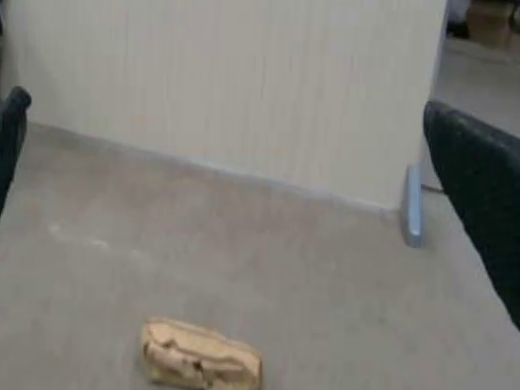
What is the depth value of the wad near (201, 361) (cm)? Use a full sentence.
Along the camera's viewing axis, the wad near (201, 361) is 67.4 centimeters out.
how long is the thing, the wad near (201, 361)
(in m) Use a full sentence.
The longest measurement of the wad near (201, 361) is around 0.184 meters.
